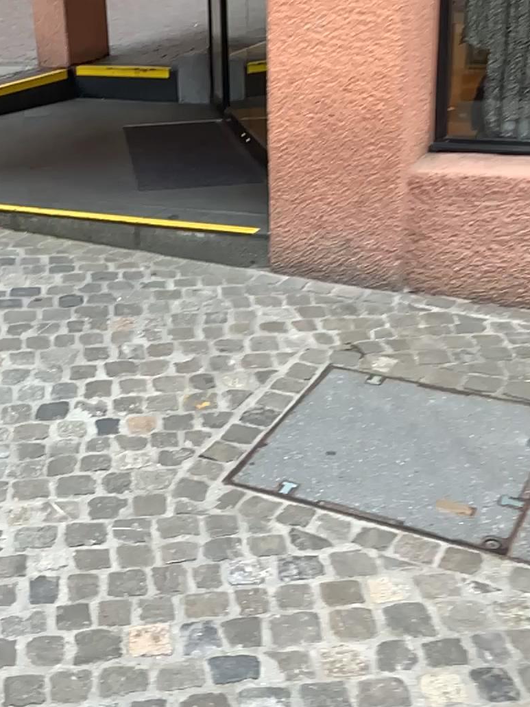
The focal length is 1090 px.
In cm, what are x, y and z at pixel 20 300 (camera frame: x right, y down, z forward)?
(-87, -19, 384)

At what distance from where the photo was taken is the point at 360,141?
3747 mm

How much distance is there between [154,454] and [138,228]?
1.66 metres

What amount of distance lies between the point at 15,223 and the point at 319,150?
1434mm

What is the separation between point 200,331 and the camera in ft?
11.7

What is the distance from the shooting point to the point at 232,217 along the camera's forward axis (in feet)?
14.2

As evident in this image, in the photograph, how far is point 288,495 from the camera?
271 cm

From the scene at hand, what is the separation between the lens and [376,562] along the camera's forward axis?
2.47 meters

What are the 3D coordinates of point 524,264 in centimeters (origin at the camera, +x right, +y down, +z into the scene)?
(86, -29, 367)

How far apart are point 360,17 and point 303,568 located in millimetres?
1992

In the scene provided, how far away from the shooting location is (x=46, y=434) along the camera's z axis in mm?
2988

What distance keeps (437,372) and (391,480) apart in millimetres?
634

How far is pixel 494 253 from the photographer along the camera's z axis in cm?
370

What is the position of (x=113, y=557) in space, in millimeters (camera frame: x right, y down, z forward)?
(-347, 467, 2493)

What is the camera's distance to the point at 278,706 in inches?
81.5

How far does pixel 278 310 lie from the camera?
3702 mm
